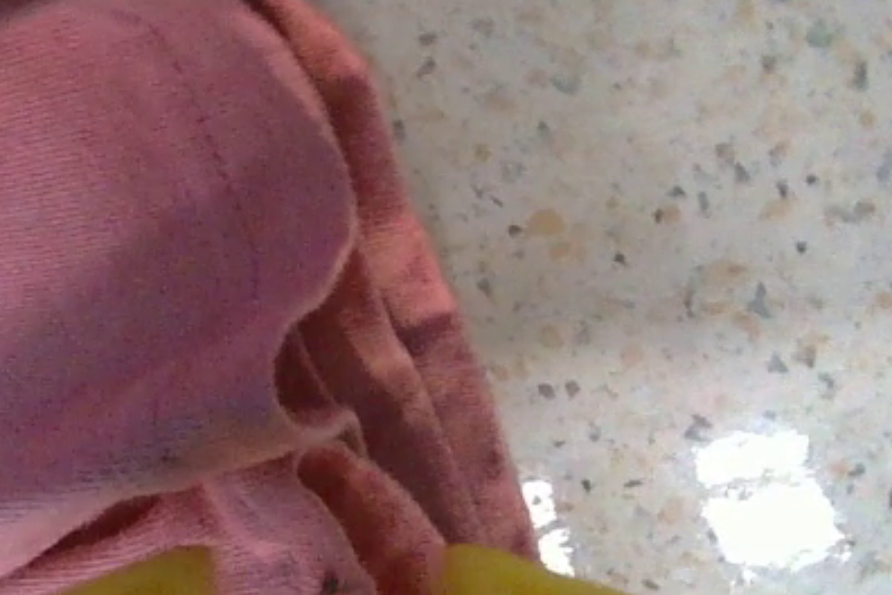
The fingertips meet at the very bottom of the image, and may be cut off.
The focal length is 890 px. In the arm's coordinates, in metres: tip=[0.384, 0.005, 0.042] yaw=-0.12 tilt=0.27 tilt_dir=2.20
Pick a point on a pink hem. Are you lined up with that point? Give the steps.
Pink hem: pixel (43, 300)
Going straight down, the gripper lands at: (337, 563)
Offset right in the image ≈ -0.040 m
Offset up in the image ≈ 0.024 m
Image right, in the arm's axes = (cos(yaw), sin(yaw)) = (cos(-0.12), sin(-0.12)) = (0.993, -0.120)
Image up, in the arm's axes = (-sin(yaw), cos(yaw)) = (0.120, 0.993)
Move = offset right · image right + offset up · image up = -0.040 · (0.993, -0.120) + 0.024 · (0.120, 0.993) = (-0.037, 0.029) m
New position = tip + move = (0.384, 0.005) + (-0.037, 0.029) = (0.347, 0.034) m
Distance to move = √((-0.037)² + 0.029²) = 0.047 m
Lined up (within 0.02 m)? 0.047 ≥ 0.02, so no
